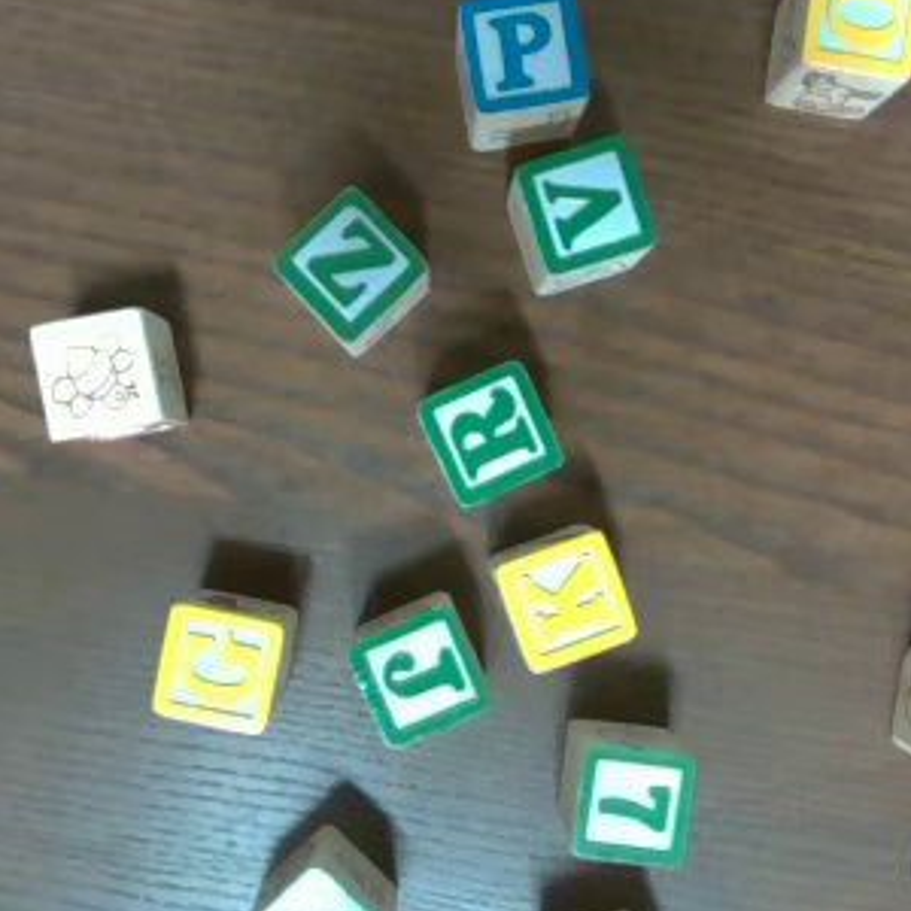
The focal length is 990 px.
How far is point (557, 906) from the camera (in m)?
0.290
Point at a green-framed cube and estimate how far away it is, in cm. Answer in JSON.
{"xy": [353, 271], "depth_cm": 25.2}
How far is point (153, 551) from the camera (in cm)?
28.5
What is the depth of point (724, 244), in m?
0.283
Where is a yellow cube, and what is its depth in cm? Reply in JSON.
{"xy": [557, 575], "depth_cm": 25.6}
